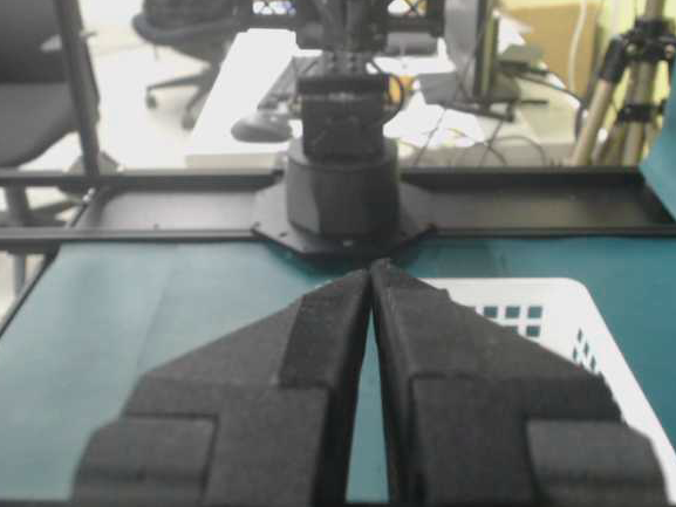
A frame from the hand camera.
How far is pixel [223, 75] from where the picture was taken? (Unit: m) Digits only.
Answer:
1.31
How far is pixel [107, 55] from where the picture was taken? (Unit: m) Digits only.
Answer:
2.60
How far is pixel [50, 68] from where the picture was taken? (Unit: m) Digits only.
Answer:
1.76
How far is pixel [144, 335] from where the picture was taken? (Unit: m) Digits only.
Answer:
0.62
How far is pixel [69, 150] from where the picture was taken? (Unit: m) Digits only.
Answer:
1.63
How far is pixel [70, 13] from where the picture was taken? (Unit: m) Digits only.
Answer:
0.80
